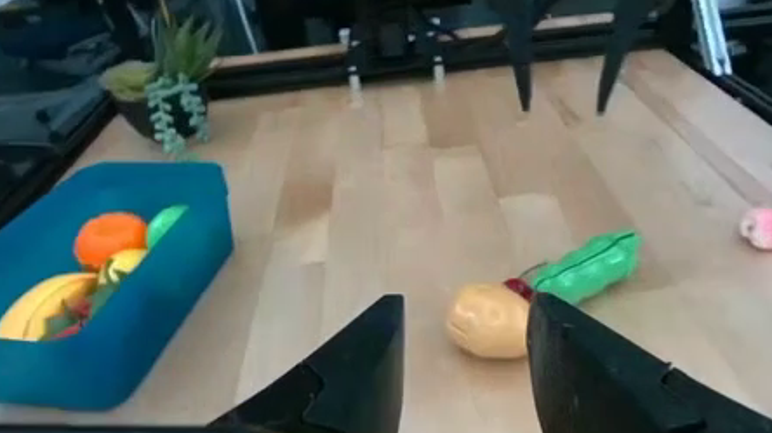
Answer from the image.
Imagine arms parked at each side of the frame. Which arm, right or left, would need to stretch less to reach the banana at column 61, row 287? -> Left
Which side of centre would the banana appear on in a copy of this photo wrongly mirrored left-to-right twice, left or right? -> Left
